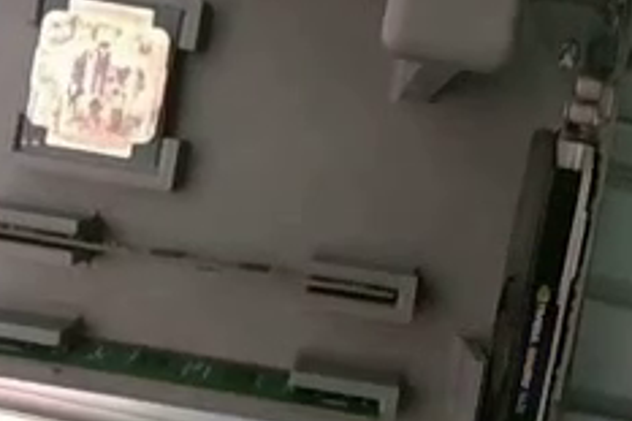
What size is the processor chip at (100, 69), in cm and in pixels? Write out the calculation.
Real size ≈ 4.9 cm
Opposite edges: (87, 150), (111, 2)
Apparent size = sqrt((111 - 87)^2 + (150 - 2)^2) = 150 px
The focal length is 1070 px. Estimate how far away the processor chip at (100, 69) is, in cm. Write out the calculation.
Depth = focal length * real size / apparent size = 1070 * 4.9 / 150 = 35.0 cm
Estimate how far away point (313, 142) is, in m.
0.361
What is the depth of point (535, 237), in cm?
29.4
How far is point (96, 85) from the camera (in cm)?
34.7
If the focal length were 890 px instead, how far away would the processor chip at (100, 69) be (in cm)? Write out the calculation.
Depth = focal length * real size / apparent size = 890 * 4.9 / 150 = 29.1 cm
